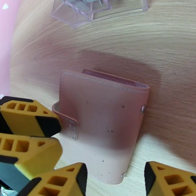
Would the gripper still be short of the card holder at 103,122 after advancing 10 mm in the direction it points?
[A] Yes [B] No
[A] Yes
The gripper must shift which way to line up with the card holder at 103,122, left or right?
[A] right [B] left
[B] left
